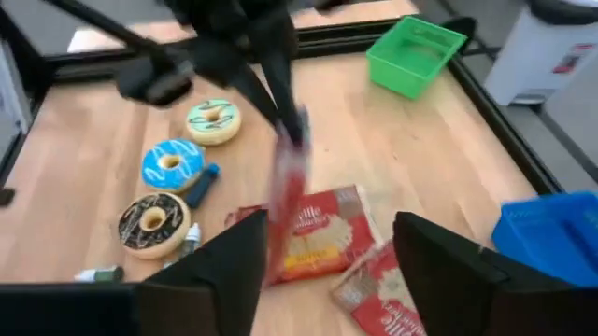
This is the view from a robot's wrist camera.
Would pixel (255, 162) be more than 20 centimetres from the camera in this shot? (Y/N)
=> Y.
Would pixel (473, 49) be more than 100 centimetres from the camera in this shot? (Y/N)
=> Y.
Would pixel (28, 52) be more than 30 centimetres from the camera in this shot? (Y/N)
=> Y.
